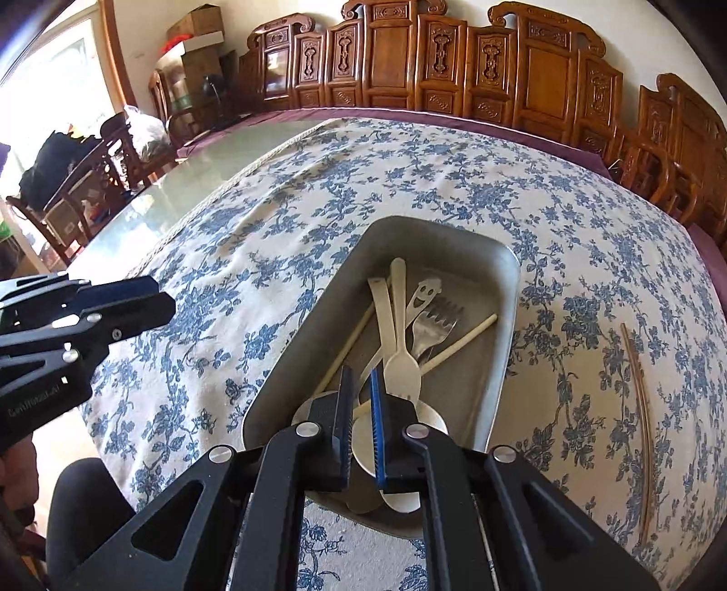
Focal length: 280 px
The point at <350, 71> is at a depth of 1.011m.
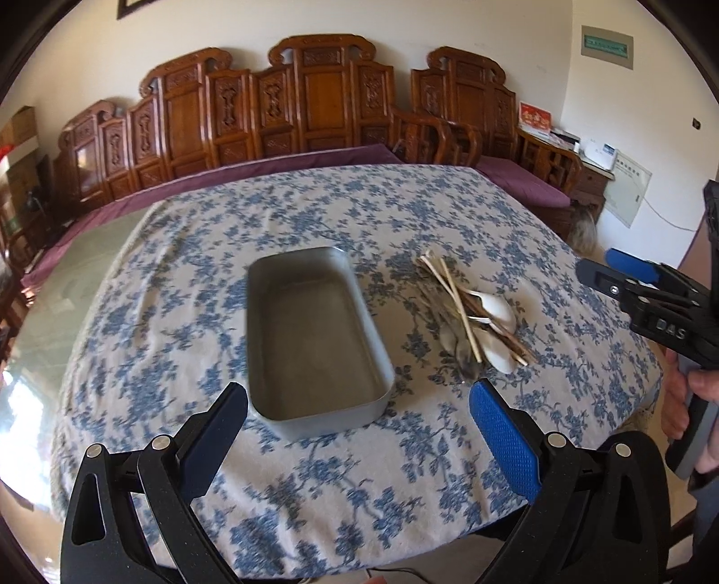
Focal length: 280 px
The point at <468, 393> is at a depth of 0.263m.
